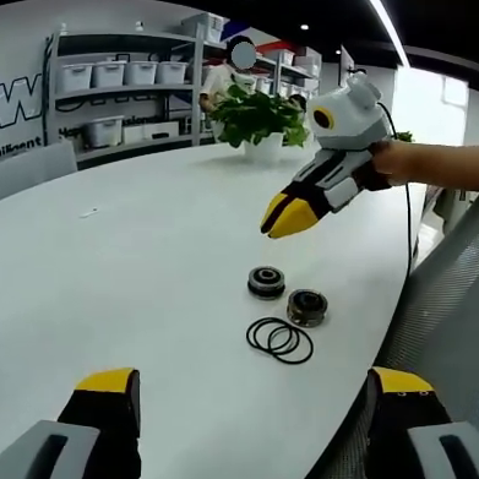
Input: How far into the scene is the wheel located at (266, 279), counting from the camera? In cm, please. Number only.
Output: 28.8
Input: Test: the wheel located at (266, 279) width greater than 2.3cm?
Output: Yes.
